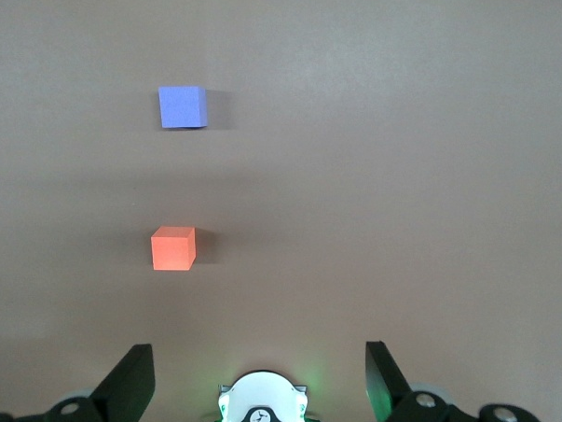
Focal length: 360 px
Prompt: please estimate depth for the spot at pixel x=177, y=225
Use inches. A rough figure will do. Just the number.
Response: 26

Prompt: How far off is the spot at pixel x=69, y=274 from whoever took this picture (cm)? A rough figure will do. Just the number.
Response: 69

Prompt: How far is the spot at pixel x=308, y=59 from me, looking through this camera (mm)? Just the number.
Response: 592

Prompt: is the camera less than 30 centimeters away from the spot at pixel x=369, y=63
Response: no

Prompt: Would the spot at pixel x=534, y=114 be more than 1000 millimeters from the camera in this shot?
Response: no

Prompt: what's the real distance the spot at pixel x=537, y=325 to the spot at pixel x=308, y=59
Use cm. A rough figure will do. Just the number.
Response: 70

